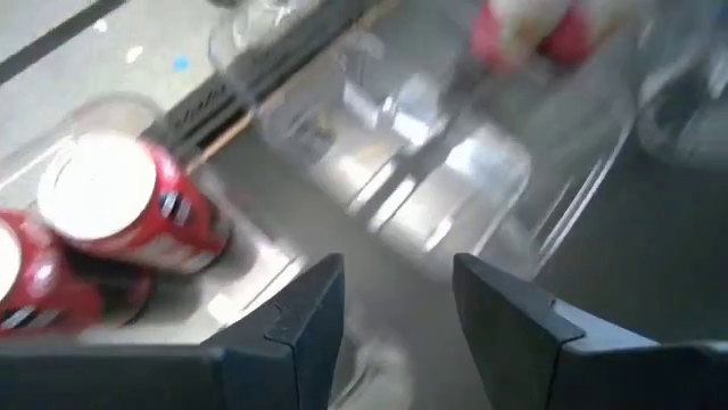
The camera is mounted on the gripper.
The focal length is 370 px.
The Euclidean distance from the gripper fingertips to the red Coca-Cola can at [122, 204] is 14 cm.
